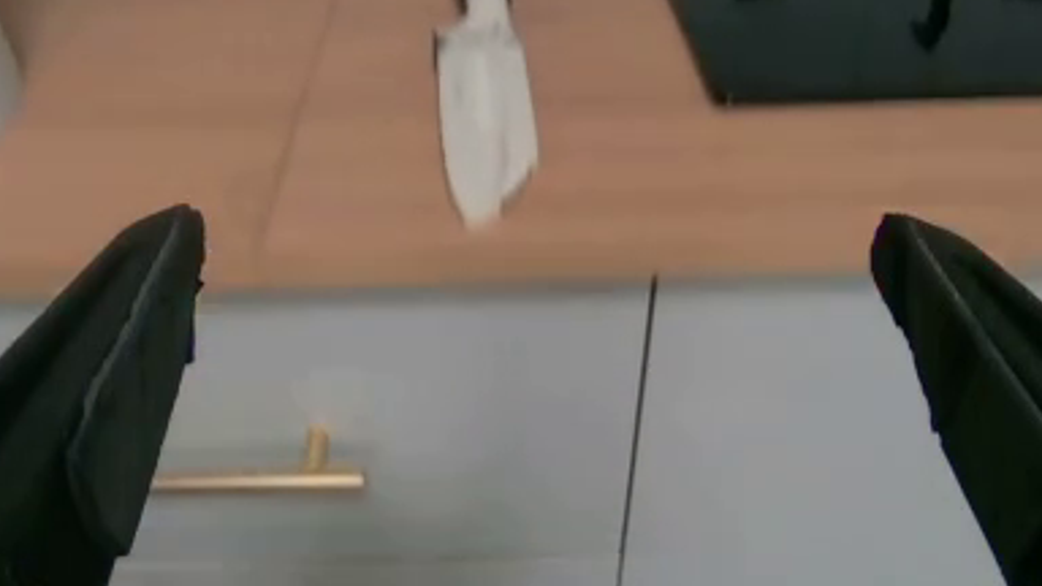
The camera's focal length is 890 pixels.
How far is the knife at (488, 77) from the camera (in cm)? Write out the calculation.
Actual size ≈ 4.1 cm
Endpoints: (438, 84), (527, 73)
Size in the image = √((527 - 438)² + (84 - 73)²) = 90 px
Distance from the camera = focal length × actual size / size in the image = 890 × 4.1 / 90 = 40.5 cm
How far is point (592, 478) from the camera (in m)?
0.452
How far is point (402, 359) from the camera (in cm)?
38.1
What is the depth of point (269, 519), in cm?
46.4
